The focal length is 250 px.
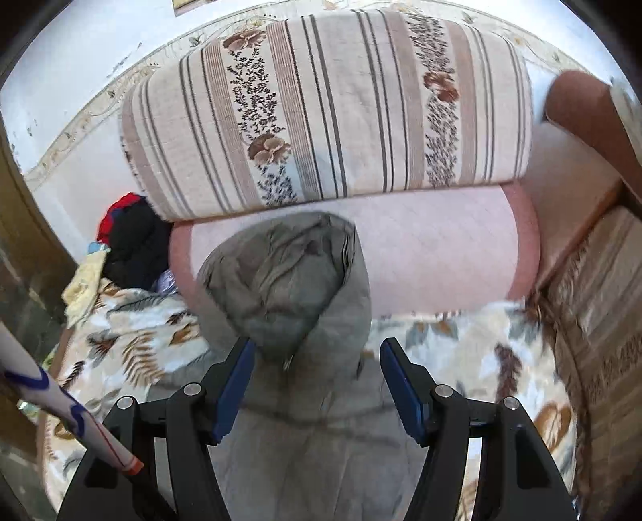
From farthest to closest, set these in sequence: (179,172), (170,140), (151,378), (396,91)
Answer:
(151,378) → (179,172) → (170,140) → (396,91)

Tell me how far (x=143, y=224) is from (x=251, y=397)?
0.525m

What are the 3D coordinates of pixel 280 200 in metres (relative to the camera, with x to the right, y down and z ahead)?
(-0.060, -0.126, 0.390)

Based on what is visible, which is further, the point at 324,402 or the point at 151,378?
the point at 151,378

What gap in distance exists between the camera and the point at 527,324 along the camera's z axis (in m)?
0.364

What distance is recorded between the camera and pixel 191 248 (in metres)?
0.439

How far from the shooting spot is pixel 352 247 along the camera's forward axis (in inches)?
12.75

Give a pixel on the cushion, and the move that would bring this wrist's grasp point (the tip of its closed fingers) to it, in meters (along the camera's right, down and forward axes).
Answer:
(321,112), offset (0.005, -0.272, 0.169)

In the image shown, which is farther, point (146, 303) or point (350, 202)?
point (146, 303)

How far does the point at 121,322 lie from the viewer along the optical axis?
0.476m

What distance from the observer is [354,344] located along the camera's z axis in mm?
352

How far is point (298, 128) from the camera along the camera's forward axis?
1.025ft

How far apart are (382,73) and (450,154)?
0.554 feet

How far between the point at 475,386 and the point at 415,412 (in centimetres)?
37.9

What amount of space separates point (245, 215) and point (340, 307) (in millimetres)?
233

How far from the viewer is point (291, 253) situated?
0.334m

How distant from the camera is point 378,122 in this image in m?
0.304

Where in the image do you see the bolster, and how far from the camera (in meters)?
[441, 257], 0.376 meters

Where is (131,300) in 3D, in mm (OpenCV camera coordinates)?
(-480, 62, 502)
